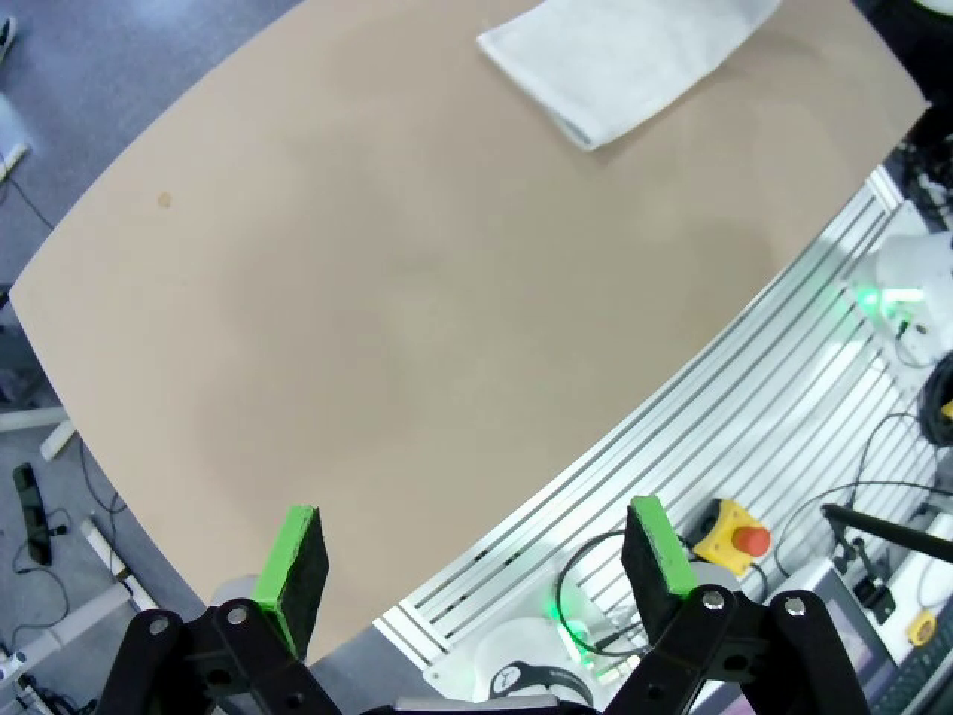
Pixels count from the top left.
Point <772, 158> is 0.0 centimeters above the table.
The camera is 52.4 centimeters above the table.
